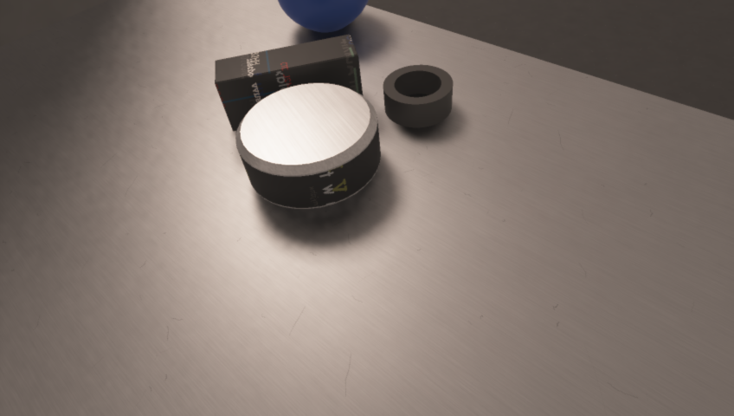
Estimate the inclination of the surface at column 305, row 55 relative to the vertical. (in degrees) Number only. 90
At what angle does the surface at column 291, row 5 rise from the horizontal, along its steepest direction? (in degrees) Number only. 83
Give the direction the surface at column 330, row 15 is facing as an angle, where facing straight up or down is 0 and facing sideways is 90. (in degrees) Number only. 72
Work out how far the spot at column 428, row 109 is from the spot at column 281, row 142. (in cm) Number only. 10.2
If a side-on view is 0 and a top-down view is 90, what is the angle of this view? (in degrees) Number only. 47
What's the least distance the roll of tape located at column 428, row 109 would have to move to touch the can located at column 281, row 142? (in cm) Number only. 2.1
